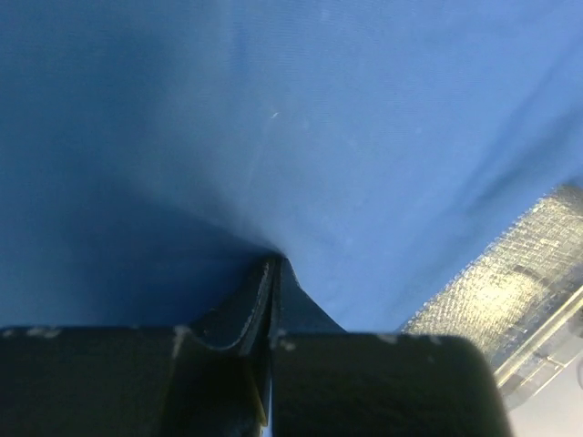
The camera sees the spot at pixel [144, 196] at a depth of 4.0 in.
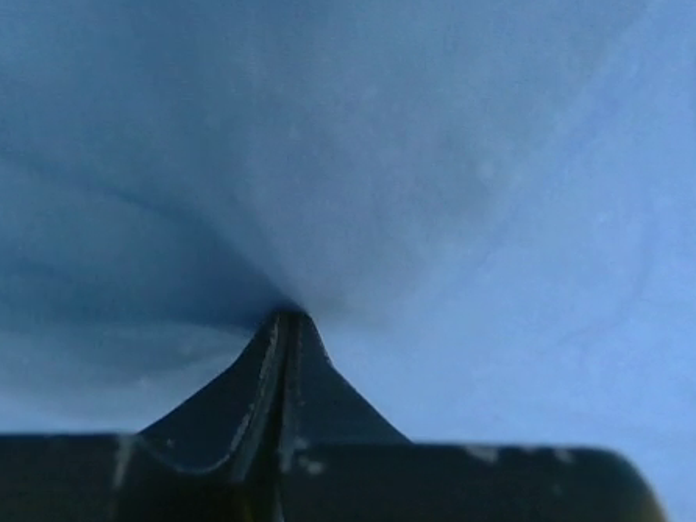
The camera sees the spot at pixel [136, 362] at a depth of 5.6 in.
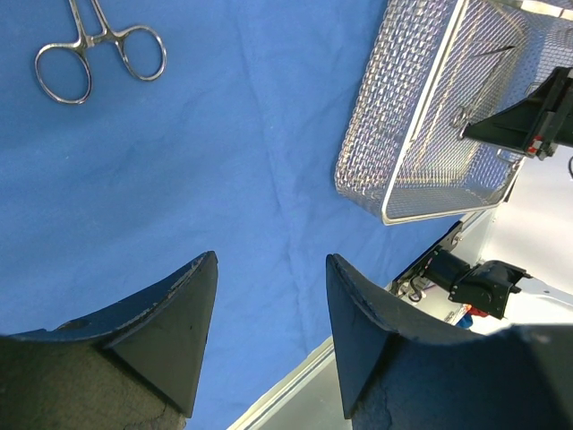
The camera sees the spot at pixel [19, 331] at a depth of 8.3 in.
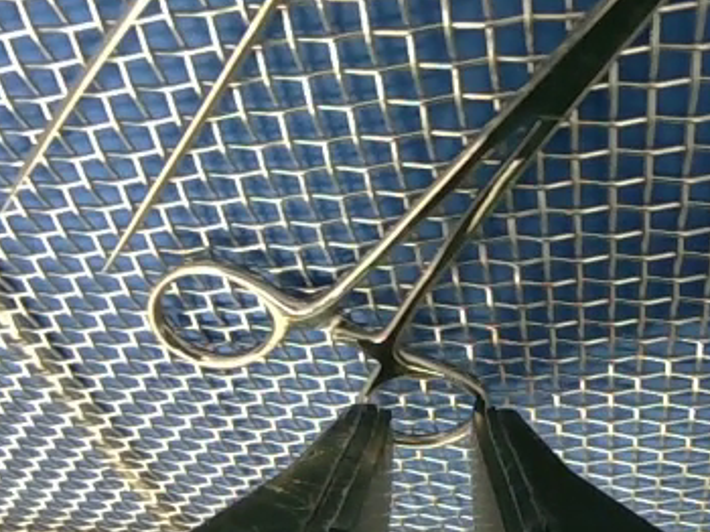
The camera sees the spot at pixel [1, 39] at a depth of 4.7 in.
